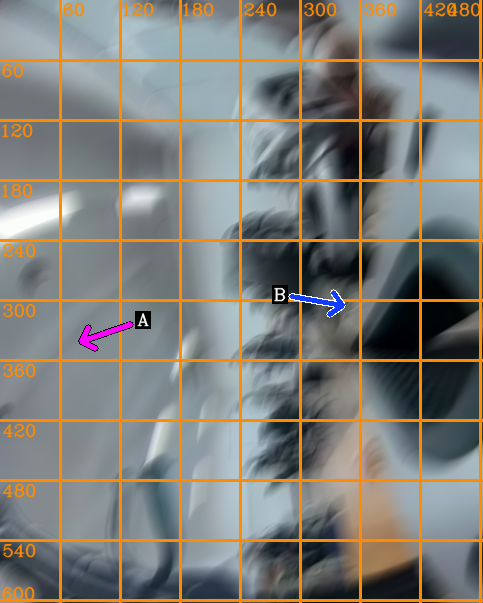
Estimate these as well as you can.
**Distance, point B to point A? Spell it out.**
twelve feet

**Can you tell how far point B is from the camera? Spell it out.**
eight feet

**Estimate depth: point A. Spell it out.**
eight feet

